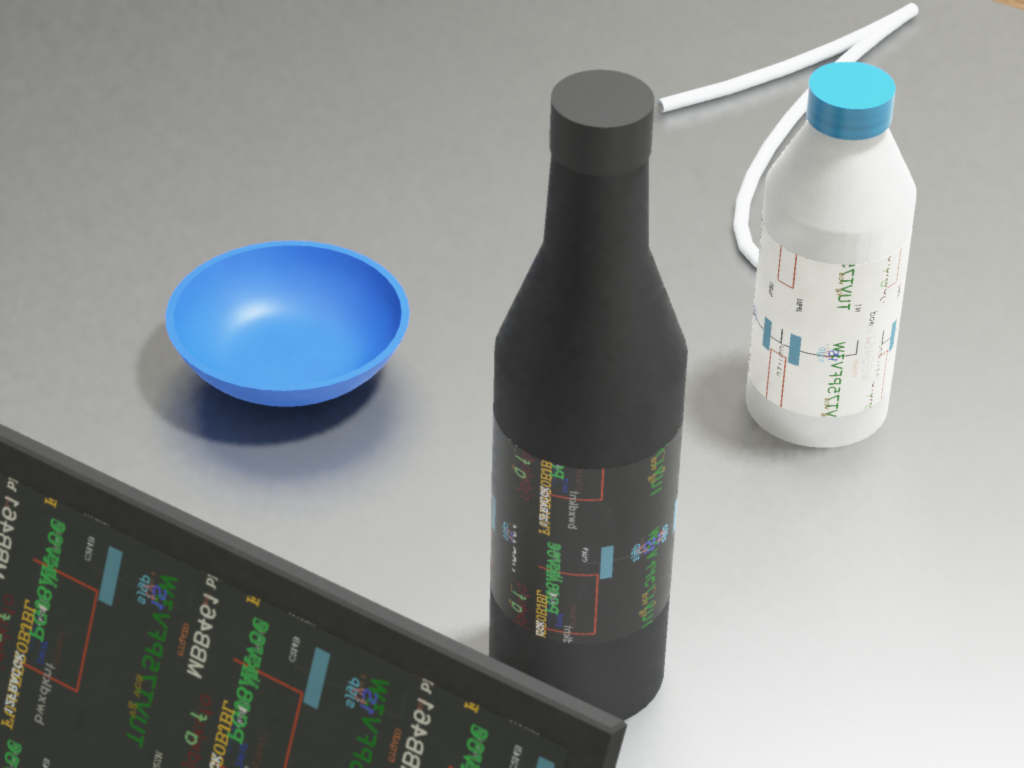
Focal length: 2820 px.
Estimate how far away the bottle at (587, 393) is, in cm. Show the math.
Actual size ≈ 5.8 cm
Opposite edges: (494, 387), (683, 400)
Apparent size = √((683 − 494)² + (400 − 387)²) = 189 px
Depth = focal length × actual size ÷ apparent size = 2820 × 5.8 ÷ 189 = 86.5 cm
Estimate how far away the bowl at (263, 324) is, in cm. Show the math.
Actual size ≈ 9.1 cm
Opposite edges: (166, 324), (407, 324)
Apparent size = 407 − 166 = 241 px
Depth = focal length × actual size ÷ apparent size = 2820 × 9.1 ÷ 241 = 106.5 cm
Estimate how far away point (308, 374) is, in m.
1.074
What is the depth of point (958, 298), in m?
1.124
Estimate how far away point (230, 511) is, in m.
1.019
